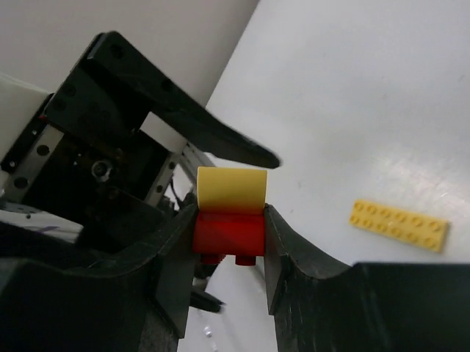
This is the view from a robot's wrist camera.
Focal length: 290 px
Prompt: I'd like to know the width of the yellow lego @ x=420, y=230.
Response: 3.0 centimetres

Prompt: Can you estimate how long the yellow lego @ x=420, y=230 is?
Response: 9.5 centimetres

Prompt: Compute the depth of the yellow lego @ x=420, y=230 in camera coordinates.
Response: 28.0 centimetres

